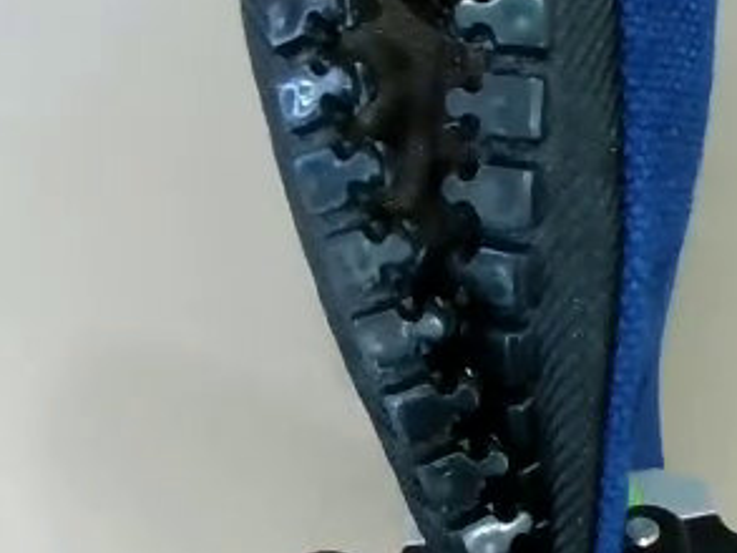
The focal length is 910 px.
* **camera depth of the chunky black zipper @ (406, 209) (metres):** 0.095
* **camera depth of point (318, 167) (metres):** 0.095
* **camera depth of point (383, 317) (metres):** 0.096
